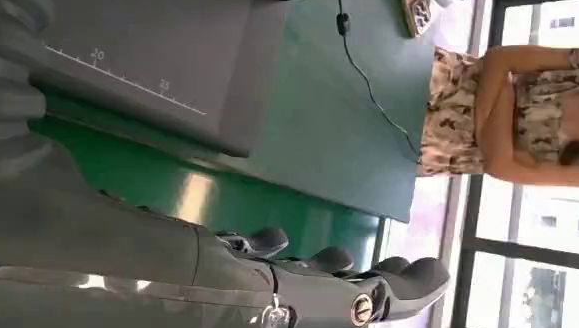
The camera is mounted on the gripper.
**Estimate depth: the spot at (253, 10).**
~38.2 cm

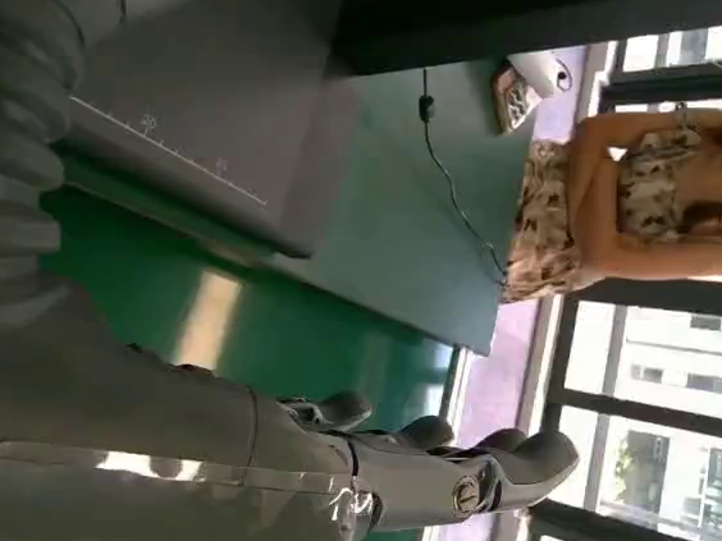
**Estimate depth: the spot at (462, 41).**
~35.9 cm

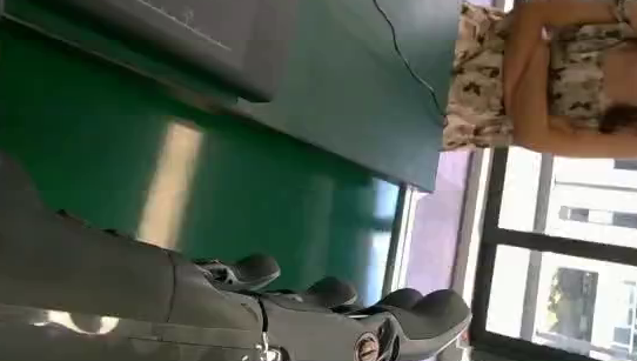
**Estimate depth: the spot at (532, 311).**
~268.5 cm

